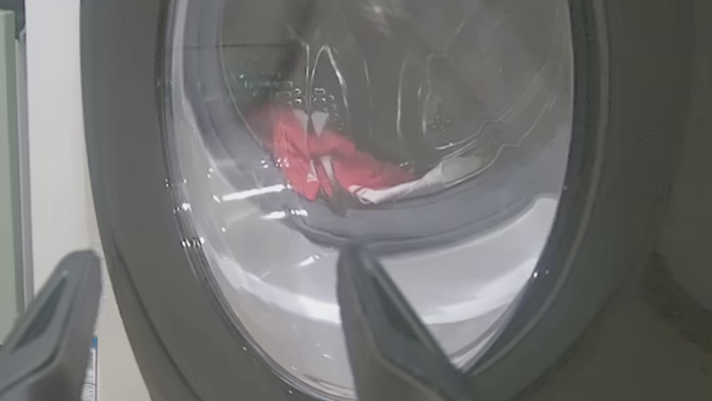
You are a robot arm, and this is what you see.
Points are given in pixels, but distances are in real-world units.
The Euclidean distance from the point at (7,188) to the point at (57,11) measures eight inches.
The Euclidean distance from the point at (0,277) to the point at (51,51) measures eleven inches.
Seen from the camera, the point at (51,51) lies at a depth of nineteen inches.
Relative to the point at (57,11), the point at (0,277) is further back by five inches.
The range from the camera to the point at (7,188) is twenty-one inches.
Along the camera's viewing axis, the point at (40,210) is twenty-one inches out.
